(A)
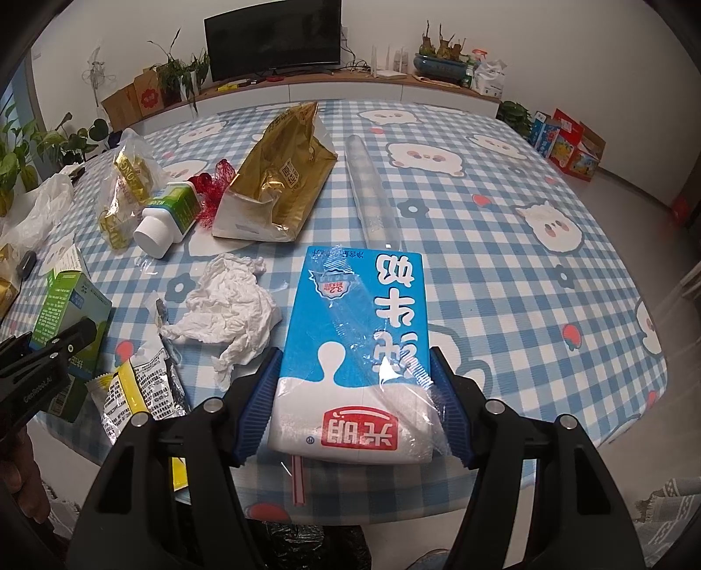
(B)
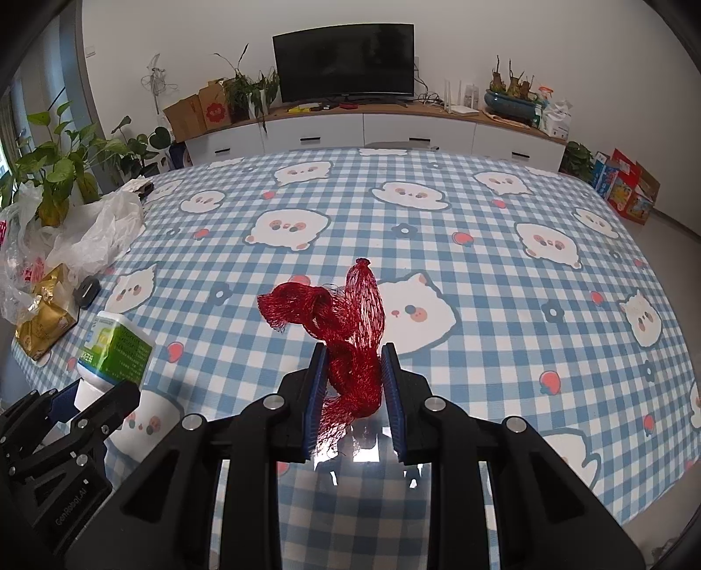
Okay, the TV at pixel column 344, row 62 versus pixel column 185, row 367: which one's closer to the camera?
pixel column 185, row 367

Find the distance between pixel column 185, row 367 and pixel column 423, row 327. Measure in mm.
217 mm

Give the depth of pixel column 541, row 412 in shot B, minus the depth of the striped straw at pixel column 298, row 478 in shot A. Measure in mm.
76 mm

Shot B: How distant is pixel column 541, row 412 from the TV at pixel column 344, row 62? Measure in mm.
1538 mm

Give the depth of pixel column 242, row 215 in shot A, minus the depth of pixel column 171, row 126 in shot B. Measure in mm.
-950 mm

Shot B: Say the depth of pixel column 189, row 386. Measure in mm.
191 mm

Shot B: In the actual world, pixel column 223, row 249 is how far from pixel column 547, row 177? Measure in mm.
589 mm

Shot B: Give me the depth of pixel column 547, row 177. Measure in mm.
417 mm

